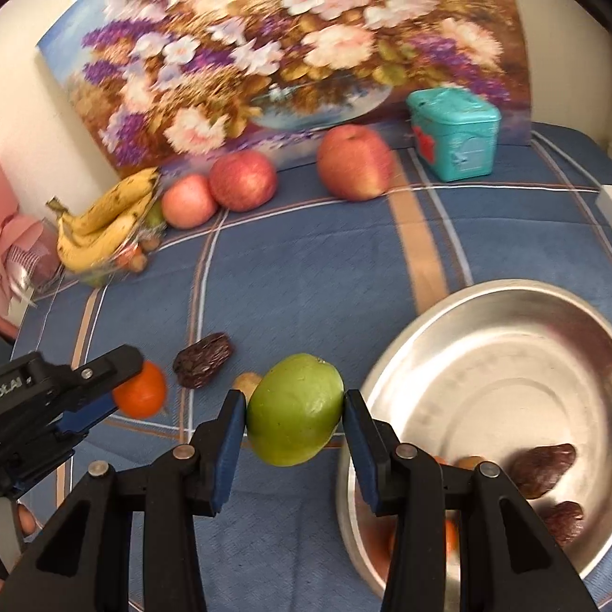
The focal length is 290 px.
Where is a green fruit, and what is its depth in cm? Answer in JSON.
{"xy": [295, 410], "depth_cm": 10.4}
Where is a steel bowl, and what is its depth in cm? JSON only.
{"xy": [504, 330], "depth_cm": 16.4}
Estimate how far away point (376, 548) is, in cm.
12.3
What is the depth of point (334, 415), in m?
0.109
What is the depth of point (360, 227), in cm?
24.6
